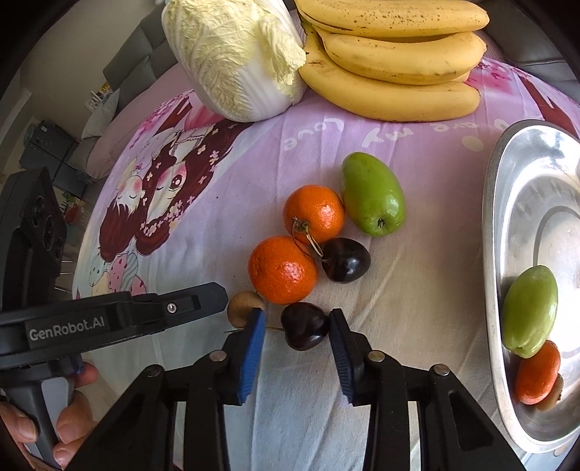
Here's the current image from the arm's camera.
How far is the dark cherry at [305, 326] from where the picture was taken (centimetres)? 11.5
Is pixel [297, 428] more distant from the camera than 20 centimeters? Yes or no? No.
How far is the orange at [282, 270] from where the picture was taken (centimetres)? 11.4
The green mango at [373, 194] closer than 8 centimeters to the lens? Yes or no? No.
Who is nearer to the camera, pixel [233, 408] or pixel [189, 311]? pixel [189, 311]
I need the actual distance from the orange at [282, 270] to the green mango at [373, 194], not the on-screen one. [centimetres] 6.4
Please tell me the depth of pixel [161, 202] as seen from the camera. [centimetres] 23.9
